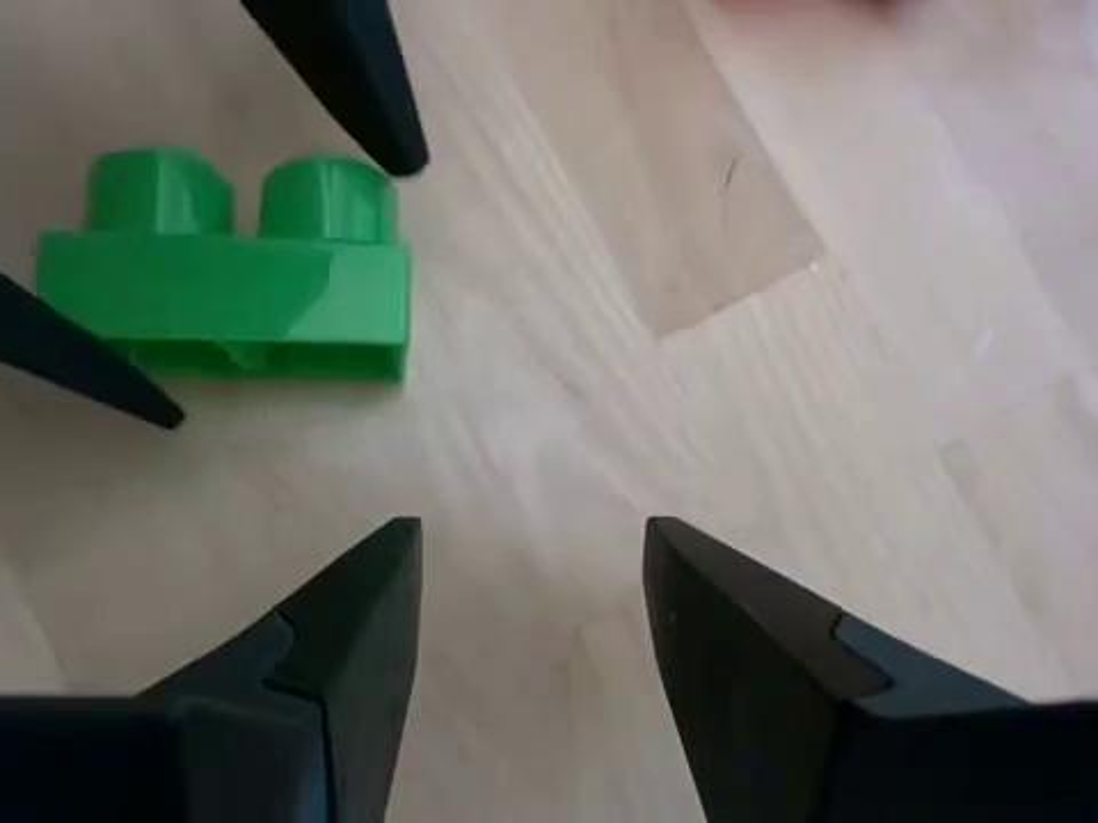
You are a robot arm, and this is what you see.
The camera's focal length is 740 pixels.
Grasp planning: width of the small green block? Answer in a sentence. That'd be about 39 millimeters.
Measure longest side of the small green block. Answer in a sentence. It's 64 millimeters long.
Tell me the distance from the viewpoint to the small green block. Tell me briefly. About 129 millimeters from the camera.
